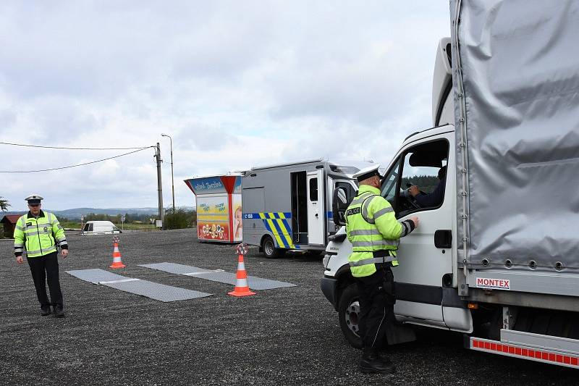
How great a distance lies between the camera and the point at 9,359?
19.6 ft

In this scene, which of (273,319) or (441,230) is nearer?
(441,230)

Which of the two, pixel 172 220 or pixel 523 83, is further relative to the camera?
pixel 172 220

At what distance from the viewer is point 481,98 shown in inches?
176

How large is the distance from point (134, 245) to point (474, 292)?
66.2 ft

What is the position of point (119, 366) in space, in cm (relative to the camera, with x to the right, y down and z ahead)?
(-174, 177, 563)

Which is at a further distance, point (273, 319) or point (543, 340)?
point (273, 319)

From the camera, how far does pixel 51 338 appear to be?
6.88 meters

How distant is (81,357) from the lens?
598 centimetres

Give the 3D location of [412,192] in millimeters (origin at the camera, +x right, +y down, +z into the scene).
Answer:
(1224, -7, 5492)

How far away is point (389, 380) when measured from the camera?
4938 mm

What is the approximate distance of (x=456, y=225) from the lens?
4.71 metres

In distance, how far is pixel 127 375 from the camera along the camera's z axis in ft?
17.5

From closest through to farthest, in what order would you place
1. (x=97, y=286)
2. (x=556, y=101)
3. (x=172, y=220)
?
(x=556, y=101), (x=97, y=286), (x=172, y=220)

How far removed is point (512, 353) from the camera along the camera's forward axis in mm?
4246

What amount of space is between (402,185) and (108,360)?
3586 mm

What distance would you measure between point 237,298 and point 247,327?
217cm

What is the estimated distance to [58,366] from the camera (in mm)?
5656

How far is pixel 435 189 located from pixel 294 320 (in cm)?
318

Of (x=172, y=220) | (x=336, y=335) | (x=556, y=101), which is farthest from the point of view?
(x=172, y=220)

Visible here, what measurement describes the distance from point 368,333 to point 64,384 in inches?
112

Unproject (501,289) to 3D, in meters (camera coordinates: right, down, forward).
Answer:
(1.65, 0.75, 4.28)

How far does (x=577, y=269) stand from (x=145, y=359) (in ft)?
14.0
